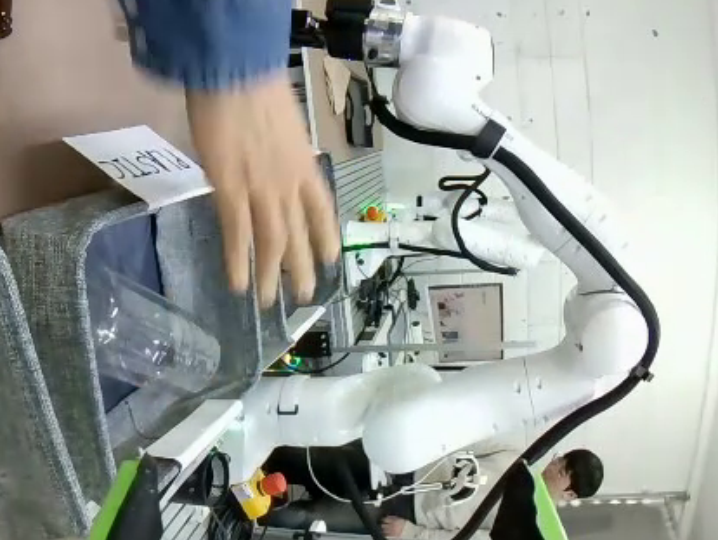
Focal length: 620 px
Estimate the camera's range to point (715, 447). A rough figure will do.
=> It's about 2.7 m away.
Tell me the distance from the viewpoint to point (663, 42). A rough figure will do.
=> 2.4 m, roughly.
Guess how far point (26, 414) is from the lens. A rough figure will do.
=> About 0.3 m from the camera.
